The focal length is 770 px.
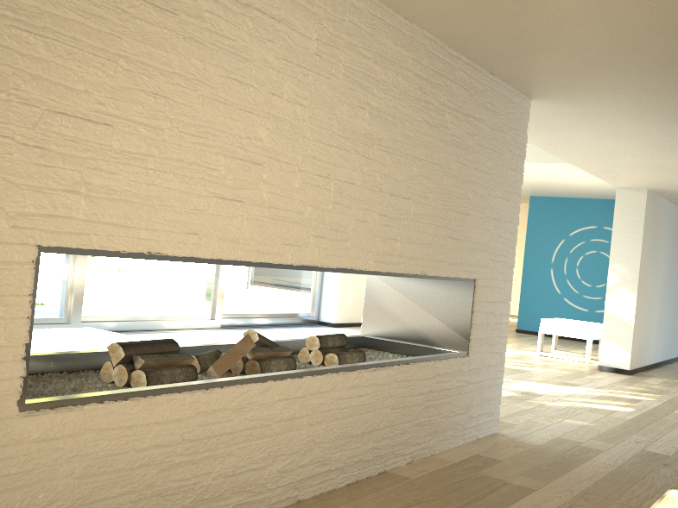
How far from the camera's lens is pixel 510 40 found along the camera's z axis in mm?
3355

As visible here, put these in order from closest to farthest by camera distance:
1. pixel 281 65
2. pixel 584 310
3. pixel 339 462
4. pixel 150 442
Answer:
pixel 150 442, pixel 281 65, pixel 339 462, pixel 584 310

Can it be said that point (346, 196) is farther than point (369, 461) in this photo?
No

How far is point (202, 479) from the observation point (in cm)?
243

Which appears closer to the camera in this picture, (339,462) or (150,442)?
(150,442)

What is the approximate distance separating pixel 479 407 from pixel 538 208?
27.5 feet

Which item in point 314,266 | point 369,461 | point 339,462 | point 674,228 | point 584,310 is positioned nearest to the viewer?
point 314,266

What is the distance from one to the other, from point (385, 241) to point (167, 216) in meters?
1.21

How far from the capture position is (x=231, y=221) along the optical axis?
244 centimetres

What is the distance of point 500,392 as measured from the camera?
4400 mm

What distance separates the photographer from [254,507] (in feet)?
8.73

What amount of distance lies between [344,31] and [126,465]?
169cm

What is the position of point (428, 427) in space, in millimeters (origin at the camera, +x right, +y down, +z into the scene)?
(435, 841, 3692)

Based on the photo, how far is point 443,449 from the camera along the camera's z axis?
3.84m

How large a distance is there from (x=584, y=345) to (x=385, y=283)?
748 cm

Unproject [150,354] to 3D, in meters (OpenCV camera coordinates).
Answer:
(-0.65, 0.35, 2.67)

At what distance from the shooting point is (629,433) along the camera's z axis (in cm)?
475

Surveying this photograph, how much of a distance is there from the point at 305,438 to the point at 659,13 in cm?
207

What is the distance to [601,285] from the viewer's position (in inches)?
449

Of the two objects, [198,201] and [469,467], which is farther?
[469,467]

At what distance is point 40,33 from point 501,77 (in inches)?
105

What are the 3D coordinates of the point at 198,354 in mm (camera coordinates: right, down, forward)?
(-597, 426, 3282)

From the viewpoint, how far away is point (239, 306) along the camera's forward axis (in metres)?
8.88
